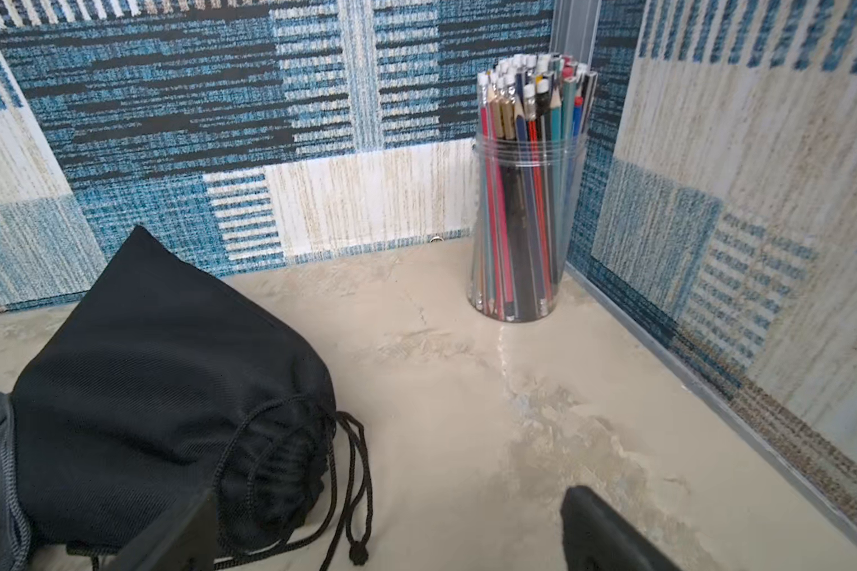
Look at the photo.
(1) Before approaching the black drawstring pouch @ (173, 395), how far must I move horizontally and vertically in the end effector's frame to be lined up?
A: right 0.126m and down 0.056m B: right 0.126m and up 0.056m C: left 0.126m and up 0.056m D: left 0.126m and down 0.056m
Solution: D: left 0.126m and down 0.056m
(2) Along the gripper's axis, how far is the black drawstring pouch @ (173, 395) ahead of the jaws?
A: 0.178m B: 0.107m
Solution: B: 0.107m
